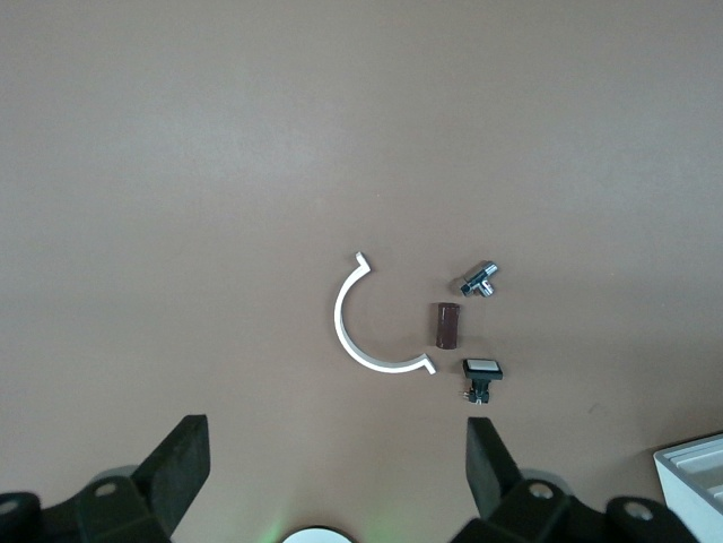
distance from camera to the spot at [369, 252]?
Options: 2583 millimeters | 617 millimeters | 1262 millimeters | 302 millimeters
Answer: 617 millimeters
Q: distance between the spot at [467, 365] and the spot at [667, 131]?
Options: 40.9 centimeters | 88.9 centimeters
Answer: 40.9 centimeters
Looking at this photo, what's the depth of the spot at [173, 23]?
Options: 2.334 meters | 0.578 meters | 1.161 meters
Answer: 0.578 meters
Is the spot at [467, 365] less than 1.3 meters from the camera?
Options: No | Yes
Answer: Yes
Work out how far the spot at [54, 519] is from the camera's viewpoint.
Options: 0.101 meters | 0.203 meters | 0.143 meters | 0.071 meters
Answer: 0.101 meters
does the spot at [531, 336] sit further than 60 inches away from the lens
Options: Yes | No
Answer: No
